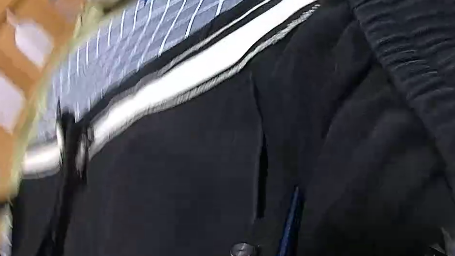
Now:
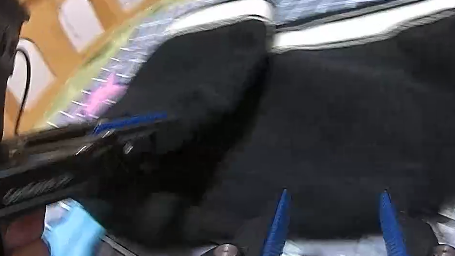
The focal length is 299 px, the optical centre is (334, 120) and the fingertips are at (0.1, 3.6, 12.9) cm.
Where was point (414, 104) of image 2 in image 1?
[268, 199]
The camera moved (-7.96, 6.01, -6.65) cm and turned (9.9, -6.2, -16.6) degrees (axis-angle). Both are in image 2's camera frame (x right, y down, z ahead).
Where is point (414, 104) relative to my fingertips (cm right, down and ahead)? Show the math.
Match in image 1: (268, 199)
Lens distortion: small
With the camera's turn undone = (268, 199) rotated by (-9.9, 6.2, 16.6) degrees = (270, 235)
Shift in x = 270 - 414 = -144 px
Pixels from centre = 270 - 334 = -64 px
Depth = (focal length · move right - pixels from centre · move ahead) / shift = (299 · (-7.96) - (-64) · (-6.65)) / (-144) = (-2380.04 - 425.6) / (-144) = -2805.64 / (-144) = 19.5 cm
Right of the camera ≈ 5.4 cm
Down from the camera ≈ -1.1 cm
Offset = (right, down, depth) - fingertips = (5.4, -1.1, 19.5) - (0.1, 3.6, 12.9) = (5.3, -4.7, 6.6) cm
Is that point where the fingertips would close? no
